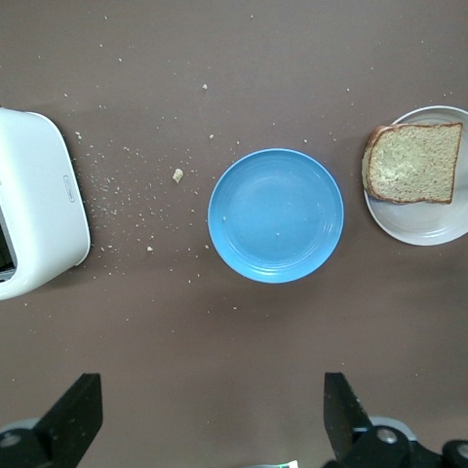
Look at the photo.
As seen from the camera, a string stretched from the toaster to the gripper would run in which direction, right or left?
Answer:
Right
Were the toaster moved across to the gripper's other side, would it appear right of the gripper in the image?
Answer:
Yes
